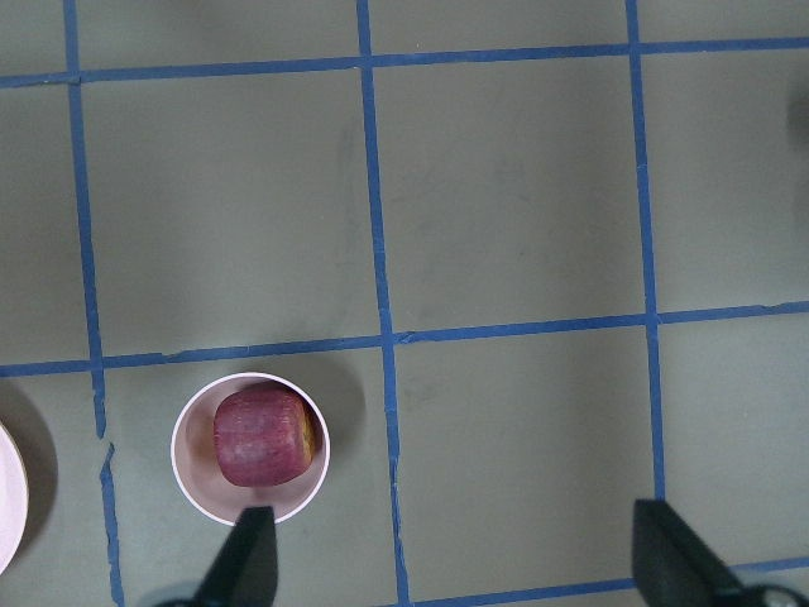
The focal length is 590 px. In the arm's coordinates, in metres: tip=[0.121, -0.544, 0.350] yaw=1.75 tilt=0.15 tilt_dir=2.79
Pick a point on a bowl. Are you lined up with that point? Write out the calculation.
Bowl: at (220, 500)
Spot straight below the gripper: (394, 384)
Error right in the picture ≈ -0.144 m
Error up in the picture ≈ -0.086 m
Picture right, in the arm's axes = (cos(yaw), sin(yaw)) = (cos(1.75), sin(1.75)) = (-0.178, 0.984)
Picture up, in the arm's axes = (-sin(yaw), cos(yaw)) = (-0.984, -0.178)
Move = error right * picture right + error up * picture up = -0.144 * (-0.178, 0.984) + (-0.086) * (-0.984, -0.178) = (0.110, -0.126) m
Goal = tip + move = (0.121, -0.544) + (0.110, -0.126) = (0.231, -0.670) m
Distance to move = sqrt(0.110^2 + (-0.126)^2) = 0.167 m
Lined up (within 0.02 m)? 0.167 >= 0.02, so no
